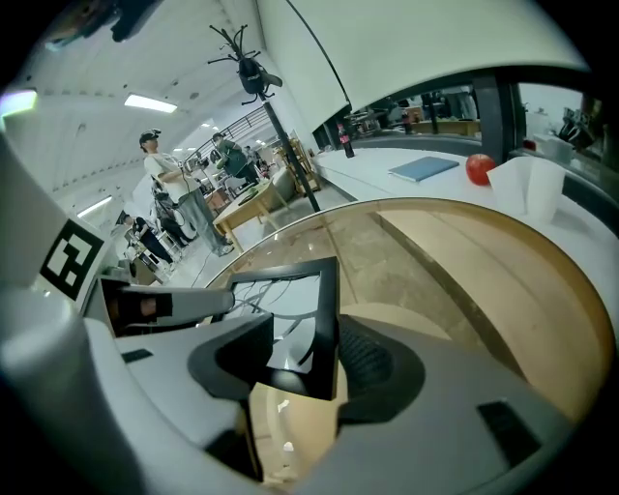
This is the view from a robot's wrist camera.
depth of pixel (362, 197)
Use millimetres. From the lens, pixel (362, 197) is about 924 millimetres away.
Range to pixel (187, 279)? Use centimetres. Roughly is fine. The z-distance from the camera to pixel (187, 279) is 165 centimetres.
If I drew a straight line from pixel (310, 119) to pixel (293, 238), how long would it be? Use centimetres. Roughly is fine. The estimated distance from pixel (293, 238) to pixel (310, 119) is 217 centimetres.
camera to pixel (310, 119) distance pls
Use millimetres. Looking through the camera, pixel (310, 119) is about 1645 millimetres away.
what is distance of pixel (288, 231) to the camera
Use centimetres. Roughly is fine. The z-distance from the camera to pixel (288, 231) is 31 centimetres.
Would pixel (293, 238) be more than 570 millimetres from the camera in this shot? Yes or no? no
